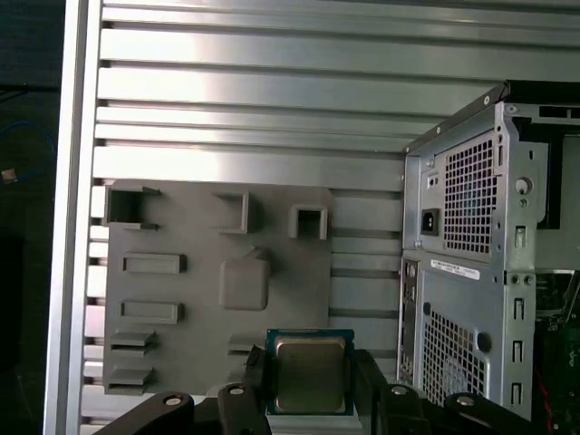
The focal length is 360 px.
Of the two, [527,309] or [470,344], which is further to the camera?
[470,344]

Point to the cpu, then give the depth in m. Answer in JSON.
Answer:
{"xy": [310, 373], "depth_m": 0.149}

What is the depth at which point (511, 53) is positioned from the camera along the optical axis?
0.362 meters

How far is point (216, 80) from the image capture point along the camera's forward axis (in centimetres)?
35.8

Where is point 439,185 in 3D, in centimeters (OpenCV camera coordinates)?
(12.6, -3.1, 30.4)

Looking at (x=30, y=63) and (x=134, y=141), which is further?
(x=30, y=63)

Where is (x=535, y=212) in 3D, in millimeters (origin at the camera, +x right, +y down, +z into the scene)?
(129, -5, 187)

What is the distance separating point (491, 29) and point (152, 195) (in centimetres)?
38.1

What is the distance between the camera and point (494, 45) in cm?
36.2

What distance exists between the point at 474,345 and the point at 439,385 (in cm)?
6.5

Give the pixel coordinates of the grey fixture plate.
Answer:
[217, 280]

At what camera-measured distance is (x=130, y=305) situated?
34.0 cm

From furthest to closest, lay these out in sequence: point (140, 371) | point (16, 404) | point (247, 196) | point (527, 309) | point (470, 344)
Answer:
1. point (16, 404)
2. point (140, 371)
3. point (247, 196)
4. point (470, 344)
5. point (527, 309)

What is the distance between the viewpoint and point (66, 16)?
358 millimetres

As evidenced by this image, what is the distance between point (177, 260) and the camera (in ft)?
1.105

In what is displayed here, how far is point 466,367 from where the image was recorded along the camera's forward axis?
8.69 inches

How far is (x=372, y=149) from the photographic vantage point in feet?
1.175

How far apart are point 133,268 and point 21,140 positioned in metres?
1.191

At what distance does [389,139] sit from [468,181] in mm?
121
